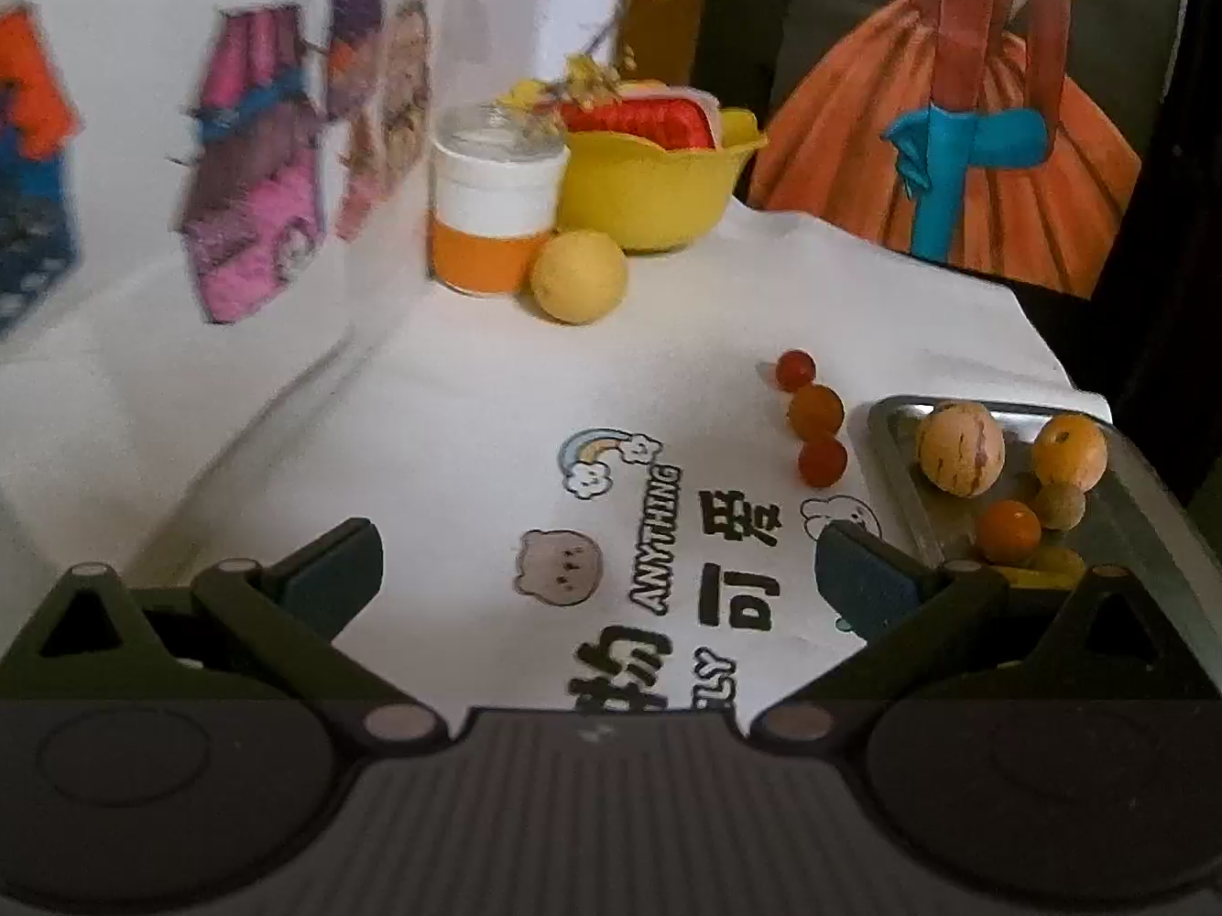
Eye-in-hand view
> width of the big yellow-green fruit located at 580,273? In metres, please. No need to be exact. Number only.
0.06
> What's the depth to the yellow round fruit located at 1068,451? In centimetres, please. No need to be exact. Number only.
30
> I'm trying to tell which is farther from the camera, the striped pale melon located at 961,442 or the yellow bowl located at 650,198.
yellow bowl
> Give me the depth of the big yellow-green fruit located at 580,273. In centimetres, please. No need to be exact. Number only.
39
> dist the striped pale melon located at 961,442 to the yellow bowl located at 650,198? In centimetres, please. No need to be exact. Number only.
26
